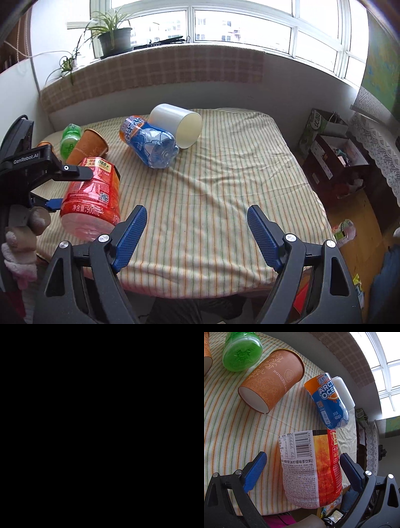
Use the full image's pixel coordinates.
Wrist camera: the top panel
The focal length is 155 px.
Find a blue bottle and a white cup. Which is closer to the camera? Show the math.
Blue bottle: pixel (147, 142), depth: about 22.2 cm
White cup: pixel (177, 124), depth: about 25.1 cm
Comparison: 22.2 < 25.1
Answer: blue bottle
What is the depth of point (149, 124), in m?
0.263
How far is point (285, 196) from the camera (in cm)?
21.6
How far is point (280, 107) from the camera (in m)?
0.517
